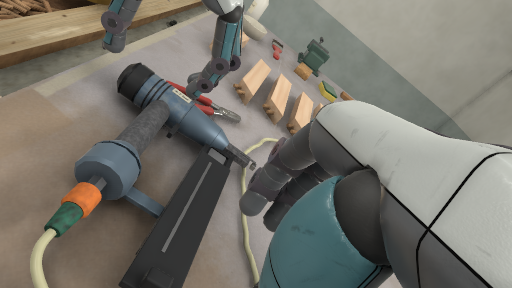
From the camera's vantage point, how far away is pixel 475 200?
0.067 m

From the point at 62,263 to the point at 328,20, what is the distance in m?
2.571

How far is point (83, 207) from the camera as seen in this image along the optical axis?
29.0 centimetres

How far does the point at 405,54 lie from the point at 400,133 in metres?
2.787

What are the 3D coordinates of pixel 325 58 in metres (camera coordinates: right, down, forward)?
(0.318, -0.391, 1.396)

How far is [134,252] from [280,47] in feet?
3.729

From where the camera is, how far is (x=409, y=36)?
2.442 meters

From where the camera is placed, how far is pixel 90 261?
30.2cm

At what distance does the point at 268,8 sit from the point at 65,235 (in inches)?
99.12

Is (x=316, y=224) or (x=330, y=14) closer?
(x=316, y=224)

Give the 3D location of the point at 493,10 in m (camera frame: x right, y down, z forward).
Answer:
(1.763, -0.991, 2.269)

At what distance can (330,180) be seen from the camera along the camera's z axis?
0.343ft

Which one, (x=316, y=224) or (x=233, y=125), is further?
(x=233, y=125)

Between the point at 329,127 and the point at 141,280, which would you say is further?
the point at 141,280

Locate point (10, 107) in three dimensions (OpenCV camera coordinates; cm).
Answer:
(-29.3, -4.4, 36.5)

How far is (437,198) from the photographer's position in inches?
2.91

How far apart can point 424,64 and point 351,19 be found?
2.360 feet

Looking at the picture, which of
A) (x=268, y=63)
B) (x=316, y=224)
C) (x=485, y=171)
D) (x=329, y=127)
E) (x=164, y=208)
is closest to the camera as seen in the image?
(x=485, y=171)

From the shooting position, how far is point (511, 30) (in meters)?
2.314

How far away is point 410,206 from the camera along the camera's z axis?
7.8cm

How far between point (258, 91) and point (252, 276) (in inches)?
22.15

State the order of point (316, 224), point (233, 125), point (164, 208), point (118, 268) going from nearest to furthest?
point (316, 224) → point (118, 268) → point (164, 208) → point (233, 125)

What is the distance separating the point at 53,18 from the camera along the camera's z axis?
0.551m
